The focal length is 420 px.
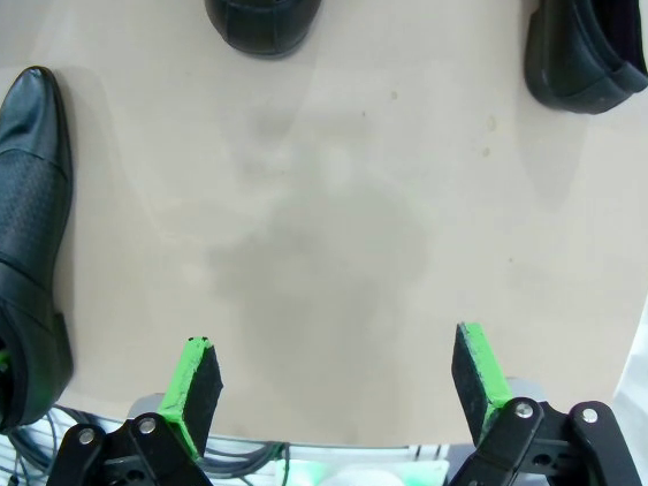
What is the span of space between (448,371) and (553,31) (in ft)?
0.913

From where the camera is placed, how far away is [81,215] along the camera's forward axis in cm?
28.4

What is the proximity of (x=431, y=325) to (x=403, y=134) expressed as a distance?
0.490 ft

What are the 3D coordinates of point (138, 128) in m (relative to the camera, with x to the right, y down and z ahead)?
(-0.134, -0.083, 0.274)

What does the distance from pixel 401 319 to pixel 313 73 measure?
19.5 cm

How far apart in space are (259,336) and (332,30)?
233 mm

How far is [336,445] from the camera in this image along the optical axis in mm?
340

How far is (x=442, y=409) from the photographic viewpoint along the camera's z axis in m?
0.339

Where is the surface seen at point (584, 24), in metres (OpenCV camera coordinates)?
(0.163, -0.137, 0.199)

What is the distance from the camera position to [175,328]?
1.009ft

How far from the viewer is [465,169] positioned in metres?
0.295

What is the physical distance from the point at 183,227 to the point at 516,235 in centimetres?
25.6

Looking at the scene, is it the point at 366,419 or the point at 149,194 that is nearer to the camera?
the point at 149,194

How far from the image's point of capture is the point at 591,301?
1.072ft

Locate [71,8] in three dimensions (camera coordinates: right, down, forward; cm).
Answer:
(-19.9, -18.5, 24.8)

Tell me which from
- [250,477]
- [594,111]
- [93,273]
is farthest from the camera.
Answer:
[250,477]

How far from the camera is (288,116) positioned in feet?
0.919

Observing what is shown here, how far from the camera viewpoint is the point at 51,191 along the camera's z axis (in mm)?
247

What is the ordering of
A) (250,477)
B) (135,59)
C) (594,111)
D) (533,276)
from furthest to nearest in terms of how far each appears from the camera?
1. (250,477)
2. (533,276)
3. (135,59)
4. (594,111)

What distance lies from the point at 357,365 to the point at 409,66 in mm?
232

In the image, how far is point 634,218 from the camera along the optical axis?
0.313 metres

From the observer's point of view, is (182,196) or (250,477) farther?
(250,477)

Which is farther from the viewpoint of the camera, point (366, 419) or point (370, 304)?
point (366, 419)
